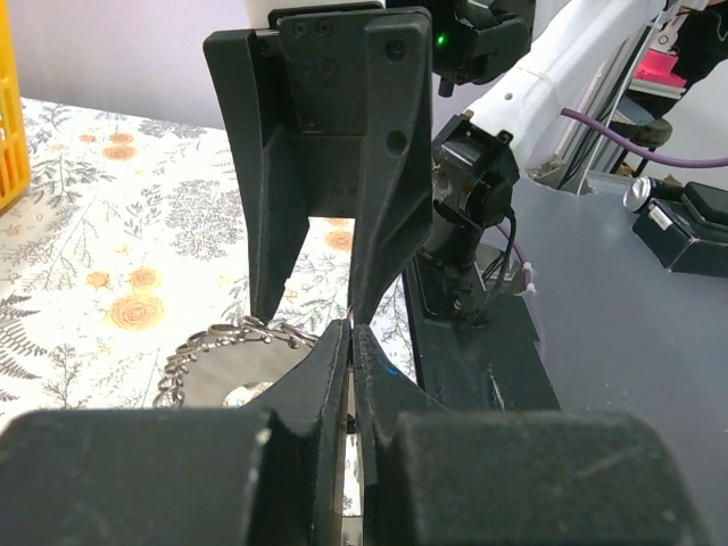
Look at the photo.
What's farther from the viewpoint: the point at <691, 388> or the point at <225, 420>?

I think the point at <691, 388>.

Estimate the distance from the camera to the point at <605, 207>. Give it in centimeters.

Maybe 69.2cm.

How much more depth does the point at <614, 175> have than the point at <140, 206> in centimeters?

Around 33.6cm deeper.

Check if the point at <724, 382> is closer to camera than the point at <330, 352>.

No.

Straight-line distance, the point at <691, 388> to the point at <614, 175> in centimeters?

I get 50.9cm.

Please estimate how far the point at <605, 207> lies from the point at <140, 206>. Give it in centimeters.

approx 65.9cm

